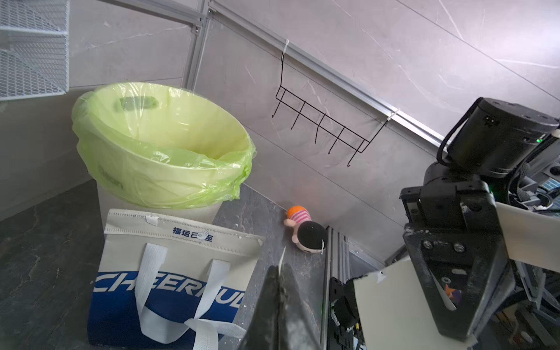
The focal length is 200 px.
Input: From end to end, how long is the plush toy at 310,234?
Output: about 170 mm
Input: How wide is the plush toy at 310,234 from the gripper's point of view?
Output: about 94 mm
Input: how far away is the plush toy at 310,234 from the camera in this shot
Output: about 636 mm
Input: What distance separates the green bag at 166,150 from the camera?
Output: about 269 mm
